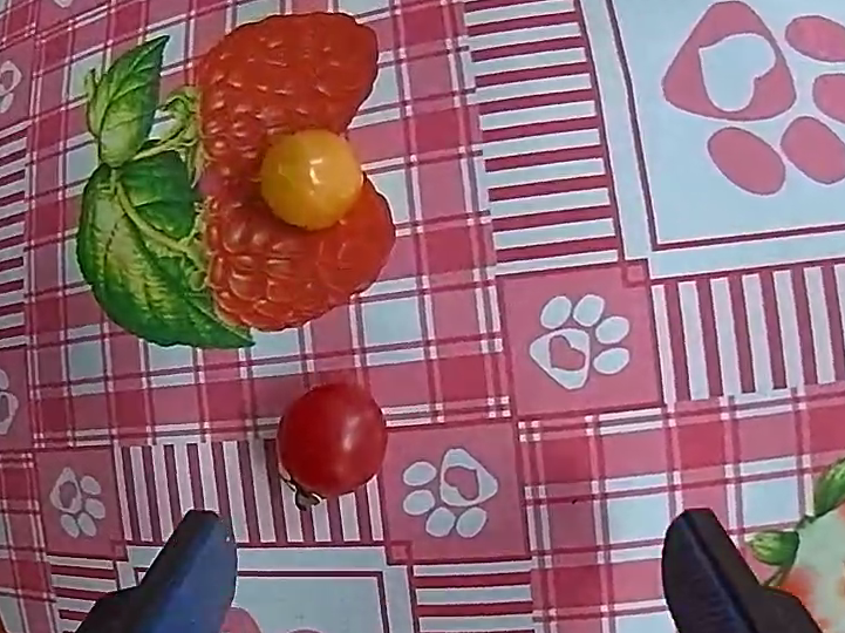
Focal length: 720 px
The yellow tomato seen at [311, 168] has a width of 2.1 centimeters.
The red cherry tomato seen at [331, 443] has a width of 2.1 centimeters.
